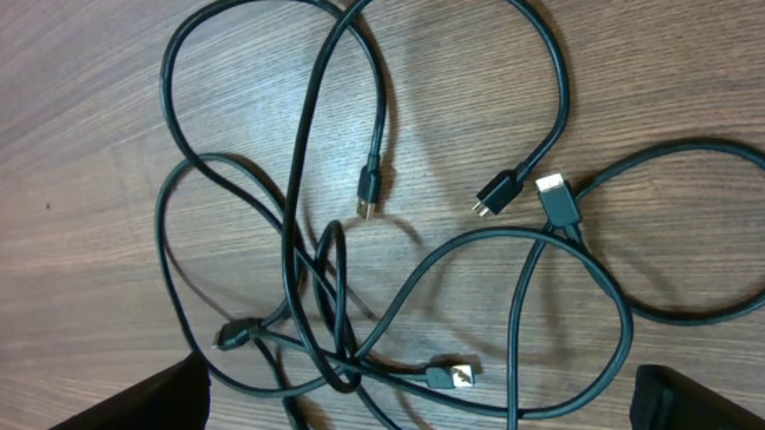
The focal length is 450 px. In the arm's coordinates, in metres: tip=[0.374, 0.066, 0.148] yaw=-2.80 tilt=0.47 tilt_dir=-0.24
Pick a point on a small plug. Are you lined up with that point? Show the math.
Small plug: pixel (497, 194)
Going straight down, the gripper lands at: (541, 242)
Offset right in the image ≈ -0.024 m
Offset up in the image ≈ 0.023 m
Image right, in the arm's axes = (cos(yaw), sin(yaw)) = (cos(-2.80), sin(-2.80)) = (-0.942, -0.335)
Image up, in the arm's axes = (-sin(yaw), cos(yaw)) = (0.335, -0.942)
Move = offset right · image right + offset up · image up = -0.024 · (-0.942, -0.335) + 0.023 · (0.335, -0.942) = (0.030, -0.014) m
Goal = tip + move = (0.374, 0.066) + (0.030, -0.014) = (0.404, 0.052) m
Length of the move = √(0.030² + (-0.014)²) = 0.033 m
Lined up (within 0.02 m)? 0.033 ≥ 0.02, so no
